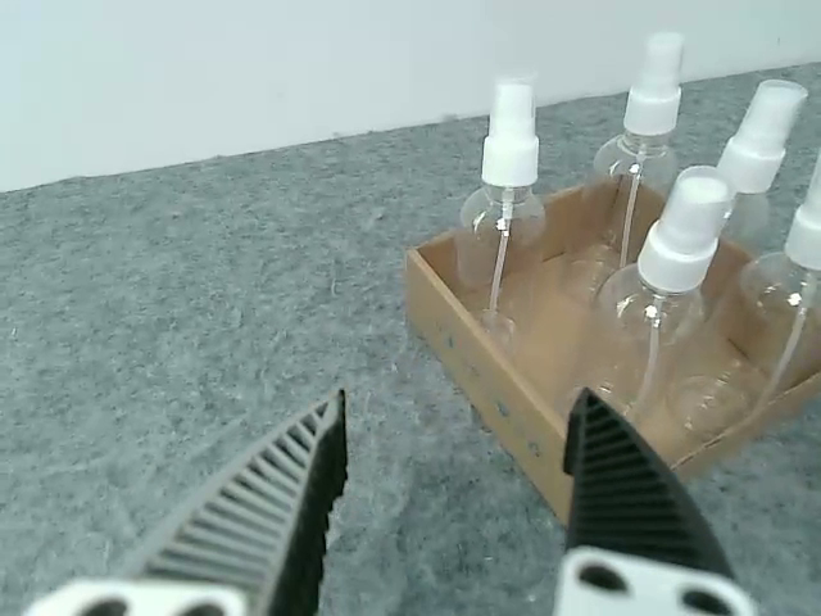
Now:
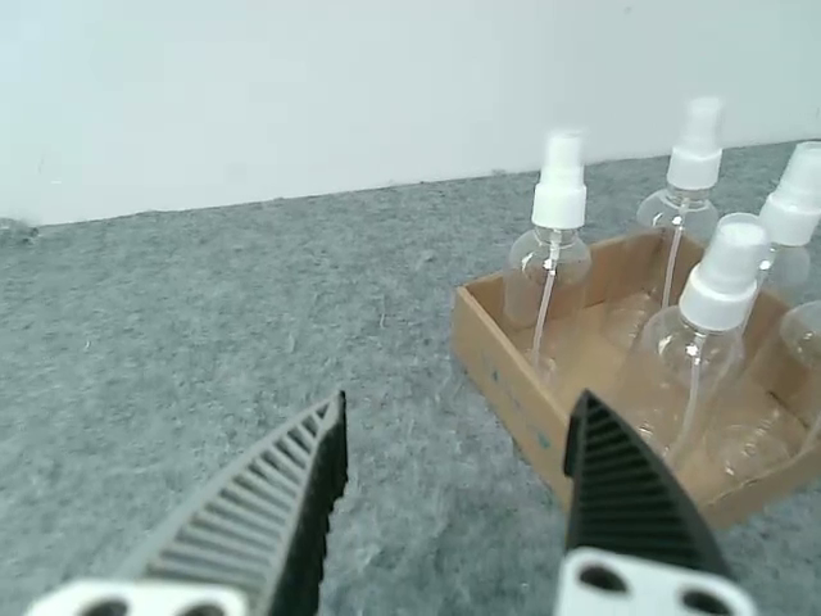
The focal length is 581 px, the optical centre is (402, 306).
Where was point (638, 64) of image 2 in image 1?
out of view
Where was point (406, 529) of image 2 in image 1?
[366, 509]
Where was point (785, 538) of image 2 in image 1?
[744, 489]
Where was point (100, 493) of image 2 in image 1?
[38, 495]
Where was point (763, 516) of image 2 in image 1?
[722, 469]
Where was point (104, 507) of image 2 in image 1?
[43, 510]
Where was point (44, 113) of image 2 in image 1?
out of view
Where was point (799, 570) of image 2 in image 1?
[759, 520]
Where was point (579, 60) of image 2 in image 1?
out of view
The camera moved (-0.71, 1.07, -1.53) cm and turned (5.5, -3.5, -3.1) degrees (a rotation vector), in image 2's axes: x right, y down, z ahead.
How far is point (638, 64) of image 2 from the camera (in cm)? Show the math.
In image 1: out of view, so can't triangulate
Depth by eye ≈ 52.9 cm
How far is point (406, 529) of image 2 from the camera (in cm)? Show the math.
In image 1: (366, 509)
Lens distortion: small
With the camera's turn undone = (366, 509) rotated by (-5.5, 3.5, 3.1) degrees = (388, 572)
Shift in y = 572 - 529 = 43 px
Pixels from centre = 572 - 306 = 266 px
Depth = (focal length * move down - pixels from centre * move ahead) / shift = (581 * 1.07 - 266 * (-1.53)) / 43 = (621.67 - (-406.98)) / 43 = 1028.65 / 43 = 23.9 cm
